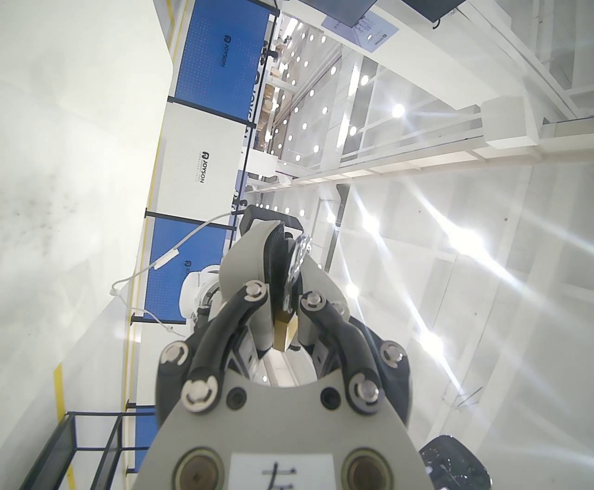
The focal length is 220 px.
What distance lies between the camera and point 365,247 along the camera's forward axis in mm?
6927

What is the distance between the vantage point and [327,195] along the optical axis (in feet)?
26.12

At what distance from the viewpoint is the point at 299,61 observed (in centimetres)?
819.2

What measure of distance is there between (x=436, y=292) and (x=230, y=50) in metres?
6.21

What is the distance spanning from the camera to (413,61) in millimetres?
2963

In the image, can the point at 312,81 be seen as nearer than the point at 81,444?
No

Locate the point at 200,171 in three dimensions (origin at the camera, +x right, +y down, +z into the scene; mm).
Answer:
(-1160, -978, 2903)

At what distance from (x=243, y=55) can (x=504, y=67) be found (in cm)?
376.7

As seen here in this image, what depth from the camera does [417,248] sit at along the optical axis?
5.82 m

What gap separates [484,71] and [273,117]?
24.020 ft

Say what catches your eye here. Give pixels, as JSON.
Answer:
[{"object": "white tag", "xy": [281, 470]}]

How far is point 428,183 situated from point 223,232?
18.447ft

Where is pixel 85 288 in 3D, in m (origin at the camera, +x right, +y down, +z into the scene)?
(-0.340, 0.073, 0.353)

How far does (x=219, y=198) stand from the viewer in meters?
3.05

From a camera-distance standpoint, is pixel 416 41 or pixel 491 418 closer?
pixel 416 41

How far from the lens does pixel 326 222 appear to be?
800.3 cm

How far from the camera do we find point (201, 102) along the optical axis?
267.2 centimetres

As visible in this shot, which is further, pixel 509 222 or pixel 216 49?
pixel 509 222
